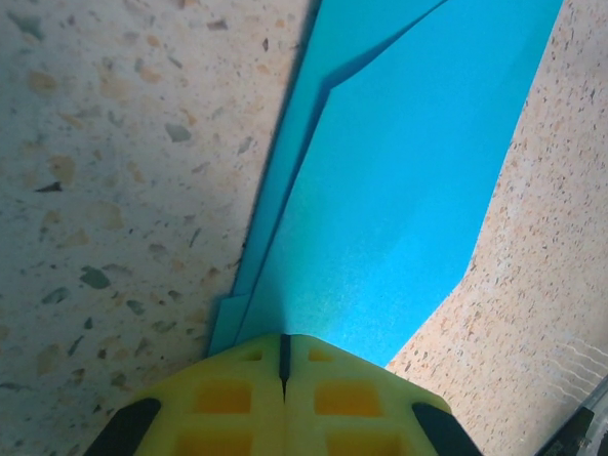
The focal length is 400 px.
Operator: how far is the hand from the teal-blue sheet at (421, 58) at the finger tips
A) 54.3 cm
B) 7.5 cm
C) 28.1 cm
D) 14.5 cm
Robot: B) 7.5 cm
